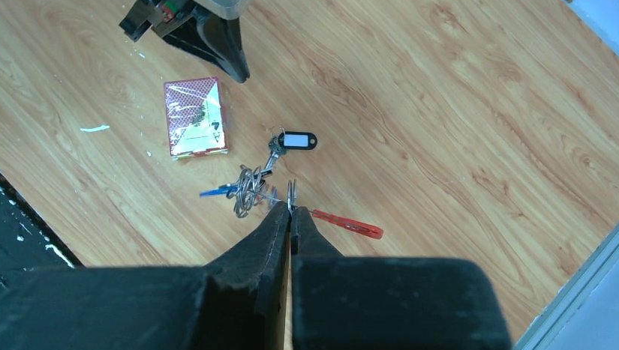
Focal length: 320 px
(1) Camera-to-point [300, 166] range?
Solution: 400 millimetres
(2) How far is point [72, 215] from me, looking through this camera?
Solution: 366 millimetres
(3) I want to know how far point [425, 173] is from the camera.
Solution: 414 millimetres
